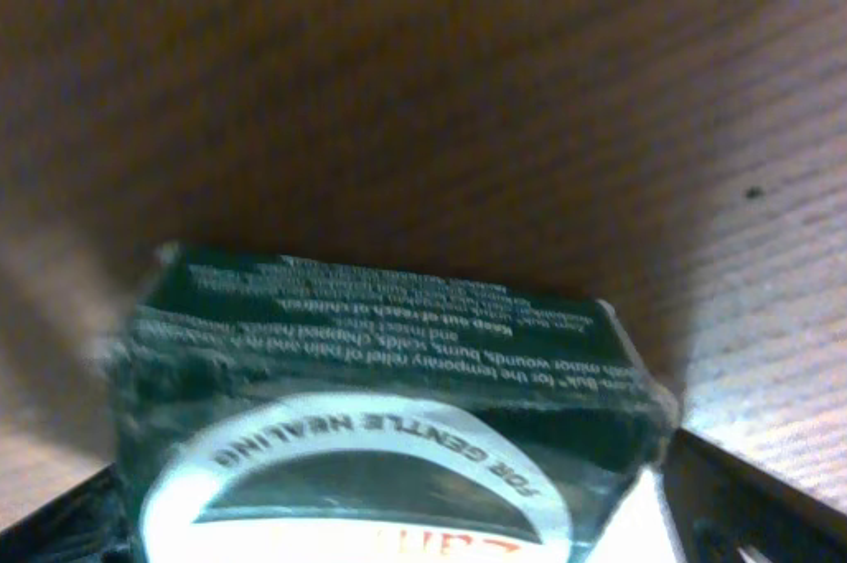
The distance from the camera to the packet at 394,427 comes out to 0.062 meters.
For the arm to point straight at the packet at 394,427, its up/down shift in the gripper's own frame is 0.031 meters up.
